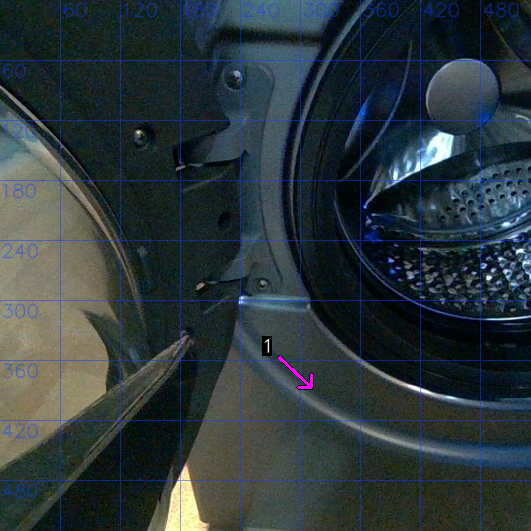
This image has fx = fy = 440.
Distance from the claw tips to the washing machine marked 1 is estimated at 12.0 inches.
